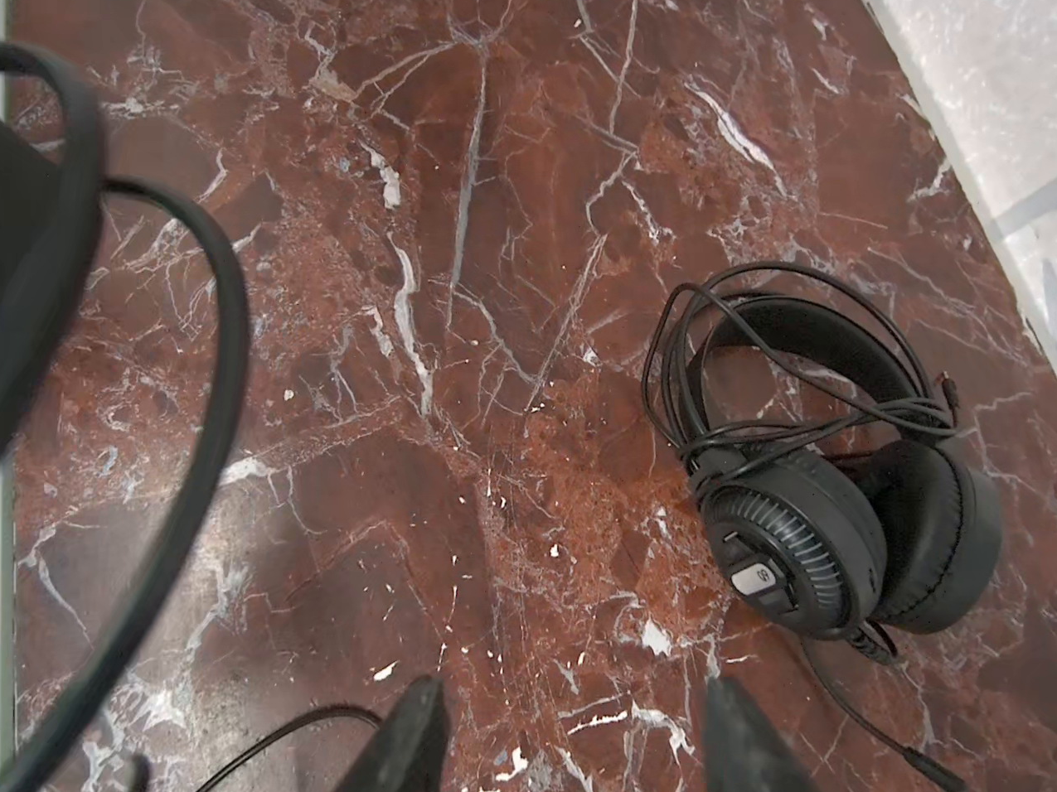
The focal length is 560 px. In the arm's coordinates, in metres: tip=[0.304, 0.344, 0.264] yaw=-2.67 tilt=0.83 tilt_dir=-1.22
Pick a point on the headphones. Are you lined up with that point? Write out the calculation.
Headphones: pixel (850, 538)
Where the gripper would land if it went straight down: (506, 632)
Gap right in the image ≈ 0.160 m
Gap up in the image ≈ 0.041 m
Image right, in the arm's axes = (cos(yaw), sin(yaw)) = (cos(-2.67), sin(-2.67)) = (-0.891, -0.454)
Image up, in the arm's axes = (-sin(yaw), cos(yaw)) = (0.454, -0.891)
Move = gap right * image right + gap up * image up = 0.160 * (-0.891, -0.454) + 0.041 * (0.454, -0.891) = (-0.124, -0.109) m
Goal = tip + move = (0.304, 0.344) + (-0.124, -0.109) = (0.180, 0.235) m
Distance to move = sqrt((-0.124)^2 + (-0.109)^2) = 0.165 m
Lined up (within 0.02 m)? 0.165 >= 0.02, so no
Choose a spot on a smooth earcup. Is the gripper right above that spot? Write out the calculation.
Smooth earcup: pixel (933, 500)
Where the gripper would land if it went straight down: (506, 632)
Gap right in the image ≈ 0.217 m
Gap up in the image ≈ 0.060 m
Image right, in the arm's axes = (cos(yaw), sin(yaw)) = (cos(-2.67), sin(-2.67)) = (-0.891, -0.454)
Image up, in the arm's axes = (-sin(yaw), cos(yaw)) = (0.454, -0.891)
Move = gap right * image right + gap up * image up = 0.217 * (-0.891, -0.454) + 0.060 * (0.454, -0.891) = (-0.166, -0.152) m
Goal = tip + move = (0.304, 0.344) + (-0.166, -0.152) = (0.138, 0.192) m
Distance to move = sqrt((-0.166)^2 + (-0.152)^2) = 0.225 m
Lined up (within 0.02 m)? 0.225 >= 0.02, so no
